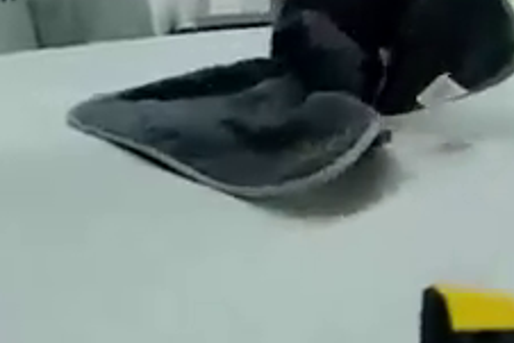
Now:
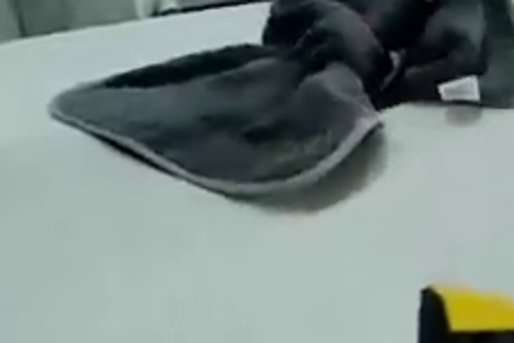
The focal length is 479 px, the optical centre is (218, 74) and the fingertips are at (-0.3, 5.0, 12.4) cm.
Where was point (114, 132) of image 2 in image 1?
[130, 139]
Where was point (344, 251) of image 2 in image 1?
[352, 259]
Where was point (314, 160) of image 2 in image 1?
[334, 156]
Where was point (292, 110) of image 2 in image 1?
[305, 111]
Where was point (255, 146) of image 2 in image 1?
[271, 154]
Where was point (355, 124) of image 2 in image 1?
[368, 124]
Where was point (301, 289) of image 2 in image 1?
[315, 290]
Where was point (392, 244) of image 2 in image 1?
[400, 254]
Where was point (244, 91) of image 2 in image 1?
[258, 106]
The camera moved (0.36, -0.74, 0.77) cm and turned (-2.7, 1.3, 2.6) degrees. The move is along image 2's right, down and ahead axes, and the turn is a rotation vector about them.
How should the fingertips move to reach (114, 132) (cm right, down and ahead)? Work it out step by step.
In image 1: (130, 139)
Lens distortion: too large to triangulate
Depth by eye ≈ 35.0 cm
Right of the camera ≈ -7.7 cm
Down from the camera ≈ 4.4 cm
Offset = (right, down, depth) - fingertips = (-7.7, 4.4, 35.0) - (-0.3, 5.0, 12.4) = (-7.4, -0.6, 22.6) cm
Between the fingers? no
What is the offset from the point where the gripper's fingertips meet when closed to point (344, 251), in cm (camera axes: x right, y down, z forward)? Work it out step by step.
In image 1: (352, 259)
Lens distortion: too large to triangulate
Depth by eye ≈ 19.7 cm
Right of the camera ≈ 5.6 cm
Down from the camera ≈ 7.9 cm
Offset = (right, down, depth) - fingertips = (5.6, 7.9, 19.7) - (-0.3, 5.0, 12.4) = (5.9, 2.9, 7.3) cm
Between the fingers? no
